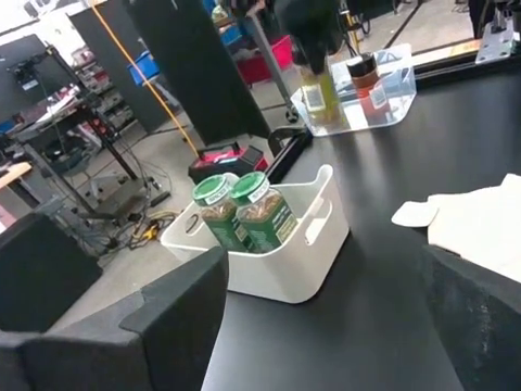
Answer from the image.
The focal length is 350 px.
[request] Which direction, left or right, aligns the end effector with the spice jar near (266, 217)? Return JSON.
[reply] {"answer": "left"}
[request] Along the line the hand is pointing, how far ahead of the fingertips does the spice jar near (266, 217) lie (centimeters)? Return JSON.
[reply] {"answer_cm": 24.1}
